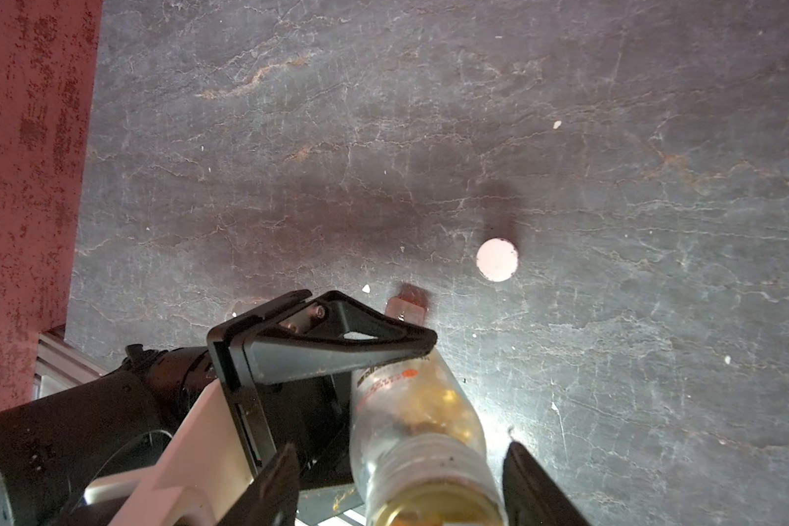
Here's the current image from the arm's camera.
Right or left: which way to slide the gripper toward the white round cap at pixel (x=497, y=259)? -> right
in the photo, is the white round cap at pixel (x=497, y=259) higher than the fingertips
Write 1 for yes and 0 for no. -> 1
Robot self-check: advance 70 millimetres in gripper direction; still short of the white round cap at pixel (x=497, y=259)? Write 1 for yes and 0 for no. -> 1
